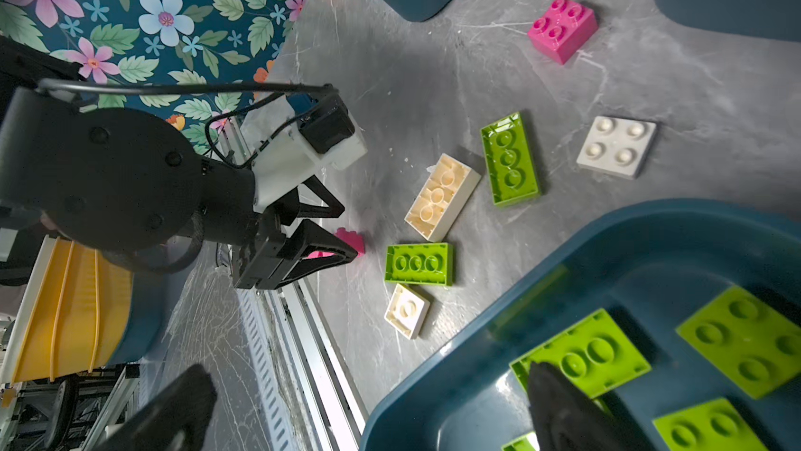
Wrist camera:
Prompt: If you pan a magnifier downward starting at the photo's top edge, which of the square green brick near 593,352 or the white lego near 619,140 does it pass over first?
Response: The white lego

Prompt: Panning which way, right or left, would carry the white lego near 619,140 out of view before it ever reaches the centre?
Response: Left

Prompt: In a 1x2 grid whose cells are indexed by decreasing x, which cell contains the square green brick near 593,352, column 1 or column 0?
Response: Column 0

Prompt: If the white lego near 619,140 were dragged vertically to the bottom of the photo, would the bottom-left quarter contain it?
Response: No

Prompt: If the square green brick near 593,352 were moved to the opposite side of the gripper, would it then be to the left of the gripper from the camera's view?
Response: Yes

